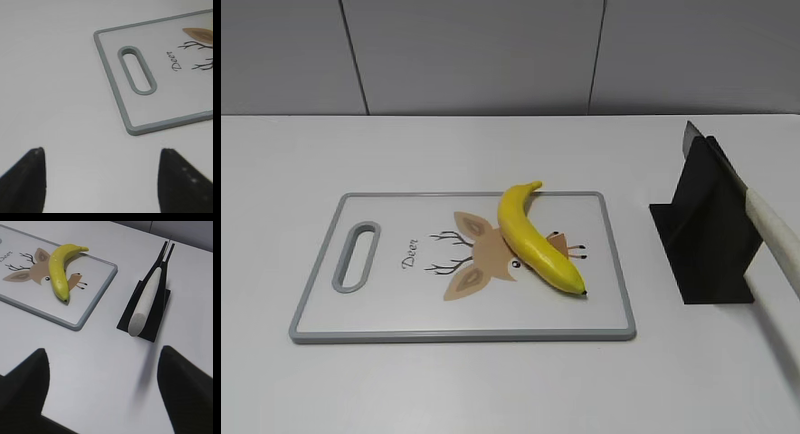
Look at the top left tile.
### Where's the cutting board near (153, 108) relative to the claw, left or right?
right

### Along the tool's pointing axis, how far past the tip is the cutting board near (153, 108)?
27.6 cm

